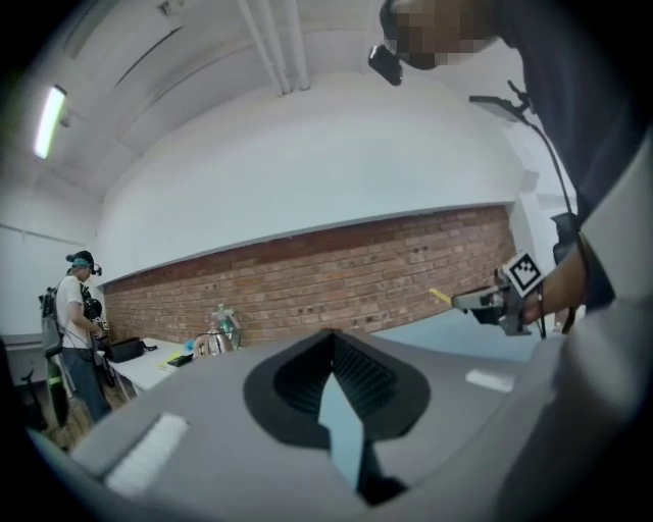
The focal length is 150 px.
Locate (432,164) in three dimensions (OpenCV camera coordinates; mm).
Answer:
(683, -620, 819)

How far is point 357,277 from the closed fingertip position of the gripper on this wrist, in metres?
0.80

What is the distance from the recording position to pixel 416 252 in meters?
0.90

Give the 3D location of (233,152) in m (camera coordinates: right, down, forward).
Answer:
(-0.694, -0.766, 0.883)

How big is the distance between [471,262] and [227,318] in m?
1.69

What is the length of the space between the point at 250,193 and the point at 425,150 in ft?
3.92

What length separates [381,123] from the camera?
861 millimetres

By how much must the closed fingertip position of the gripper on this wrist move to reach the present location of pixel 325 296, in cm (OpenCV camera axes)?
(-2.6, 17.2, 77.8)

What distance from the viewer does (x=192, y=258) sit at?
886 mm

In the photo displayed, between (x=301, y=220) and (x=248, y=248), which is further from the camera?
(x=248, y=248)

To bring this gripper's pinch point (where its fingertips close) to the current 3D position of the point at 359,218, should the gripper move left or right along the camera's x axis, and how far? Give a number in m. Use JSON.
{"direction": "right", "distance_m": 0.155}

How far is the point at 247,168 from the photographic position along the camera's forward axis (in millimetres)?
857

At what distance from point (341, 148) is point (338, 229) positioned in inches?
20.58

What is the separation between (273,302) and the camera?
2.937 ft

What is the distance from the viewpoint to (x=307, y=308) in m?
0.88

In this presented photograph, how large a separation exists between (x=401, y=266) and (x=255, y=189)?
100.6cm

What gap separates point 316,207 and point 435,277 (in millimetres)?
854

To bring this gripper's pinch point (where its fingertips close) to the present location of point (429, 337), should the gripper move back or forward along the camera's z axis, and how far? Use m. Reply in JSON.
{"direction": "forward", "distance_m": 0.501}

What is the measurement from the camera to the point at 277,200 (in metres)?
0.82

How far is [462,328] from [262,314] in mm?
1109

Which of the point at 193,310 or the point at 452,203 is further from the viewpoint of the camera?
the point at 193,310

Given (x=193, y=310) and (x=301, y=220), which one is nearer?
(x=301, y=220)

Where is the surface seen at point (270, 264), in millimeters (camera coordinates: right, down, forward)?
(-361, 42, 924)

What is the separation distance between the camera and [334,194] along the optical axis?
81.4 cm

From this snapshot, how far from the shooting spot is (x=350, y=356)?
83 mm
